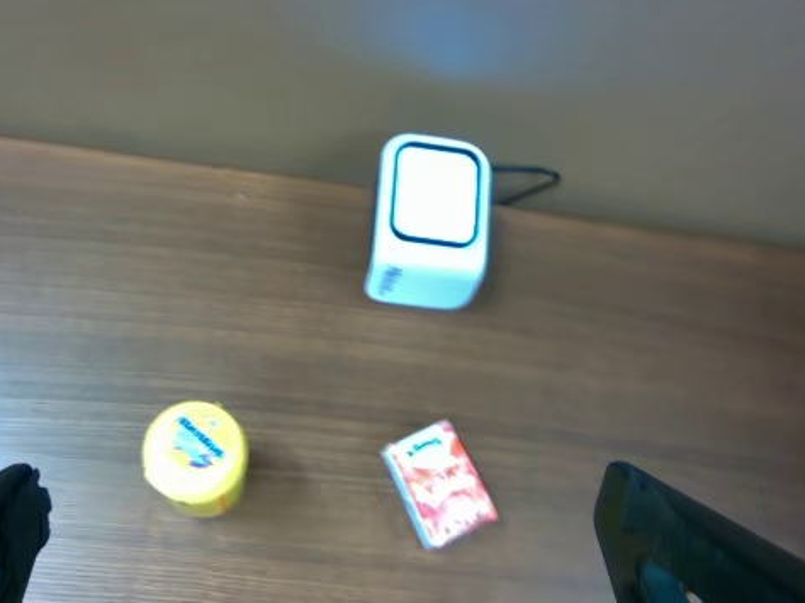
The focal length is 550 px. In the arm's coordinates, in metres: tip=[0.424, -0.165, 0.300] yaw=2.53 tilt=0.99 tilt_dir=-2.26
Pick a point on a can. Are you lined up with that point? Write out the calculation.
Can: pixel (194, 457)
Going straight down, the gripper lands at: (262, 585)
Offset right in the image ≈ -0.043 m
Offset up in the image ≈ 0.056 m
Image right, in the arm's axes = (cos(yaw), sin(yaw)) = (cos(2.53), sin(2.53)) = (-0.819, 0.574)
Image up, in the arm's axes = (-sin(yaw), cos(yaw)) = (-0.574, -0.819)
Move = offset right · image right + offset up · image up = -0.043 · (-0.819, 0.574) + 0.056 · (-0.574, -0.819) = (0.003, -0.071) m
New position = tip + move = (0.424, -0.165) + (0.003, -0.071) = (0.427, -0.236) m
Length of the move = √(0.003² + (-0.071)²) = 0.071 m
Lined up (within 0.02 m)? 0.071 ≥ 0.02, so no
